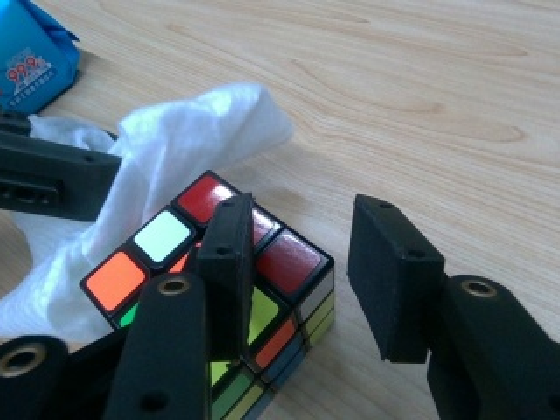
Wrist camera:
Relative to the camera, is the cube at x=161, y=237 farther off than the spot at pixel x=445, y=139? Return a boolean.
False
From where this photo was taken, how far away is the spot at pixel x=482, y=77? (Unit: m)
Roughly 0.217 metres.
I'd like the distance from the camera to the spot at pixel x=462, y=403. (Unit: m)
Roughly 0.061 metres.
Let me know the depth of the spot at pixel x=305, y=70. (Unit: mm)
Estimated at 241 millimetres.
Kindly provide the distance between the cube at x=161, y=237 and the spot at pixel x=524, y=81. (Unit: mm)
Just about 213 millimetres.
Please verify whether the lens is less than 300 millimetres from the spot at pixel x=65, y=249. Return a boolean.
True
